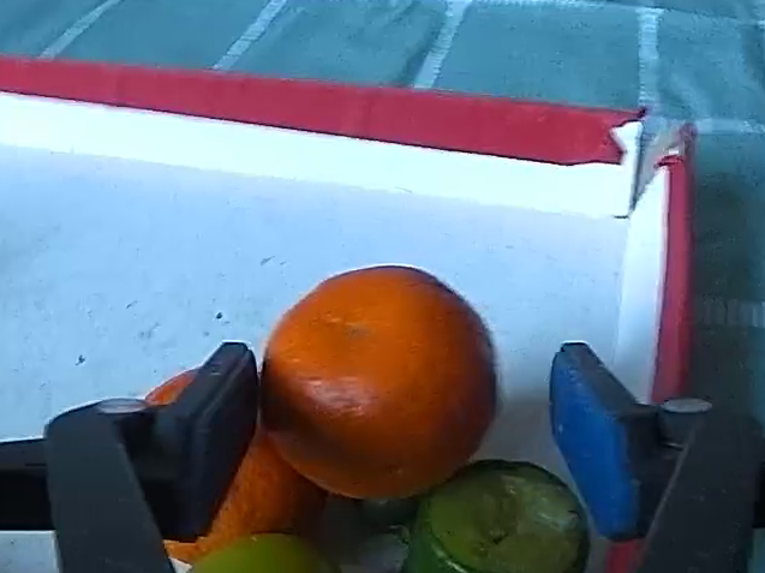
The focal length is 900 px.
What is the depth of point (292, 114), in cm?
29.5
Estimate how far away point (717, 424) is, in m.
0.089
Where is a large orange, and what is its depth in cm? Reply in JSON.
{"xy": [377, 375], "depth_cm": 14.9}
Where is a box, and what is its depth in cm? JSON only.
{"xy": [37, 234], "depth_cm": 27.8}
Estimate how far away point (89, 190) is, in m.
0.298
